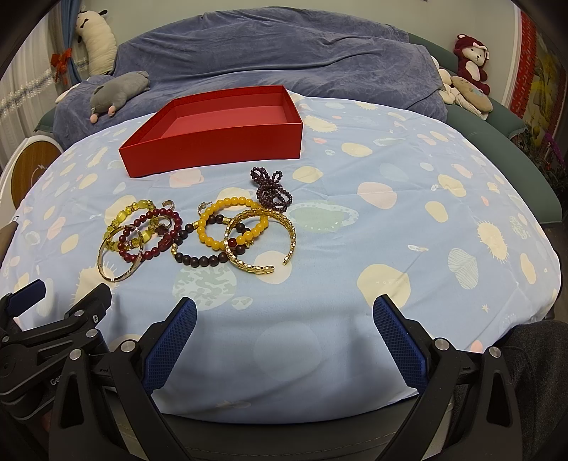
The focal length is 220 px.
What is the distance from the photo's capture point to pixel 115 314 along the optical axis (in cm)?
13.2

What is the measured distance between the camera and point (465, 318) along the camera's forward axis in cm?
13.3

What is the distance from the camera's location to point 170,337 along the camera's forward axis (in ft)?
0.262

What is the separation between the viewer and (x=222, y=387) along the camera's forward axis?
11.0cm

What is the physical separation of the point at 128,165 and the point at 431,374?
0.348 meters

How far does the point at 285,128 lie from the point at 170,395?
27.1 centimetres

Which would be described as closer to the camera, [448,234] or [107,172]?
[448,234]

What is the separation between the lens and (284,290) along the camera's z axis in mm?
155

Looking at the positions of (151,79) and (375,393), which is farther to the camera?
(151,79)

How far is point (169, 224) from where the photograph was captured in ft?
0.629

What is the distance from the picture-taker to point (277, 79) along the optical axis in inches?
31.29

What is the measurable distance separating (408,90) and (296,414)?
1.306m

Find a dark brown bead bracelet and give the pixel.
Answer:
[199,261]

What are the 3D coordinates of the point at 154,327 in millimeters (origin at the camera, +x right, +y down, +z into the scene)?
(-57, 39, 78)

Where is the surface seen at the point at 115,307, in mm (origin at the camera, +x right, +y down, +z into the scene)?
(-141, 57, 136)

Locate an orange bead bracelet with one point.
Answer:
(212,212)

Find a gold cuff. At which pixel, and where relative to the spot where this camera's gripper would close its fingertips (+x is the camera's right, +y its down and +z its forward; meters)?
(248, 266), offset (-0.028, -0.016, 0.029)

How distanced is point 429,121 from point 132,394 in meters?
0.715

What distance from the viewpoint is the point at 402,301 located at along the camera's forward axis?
0.146m
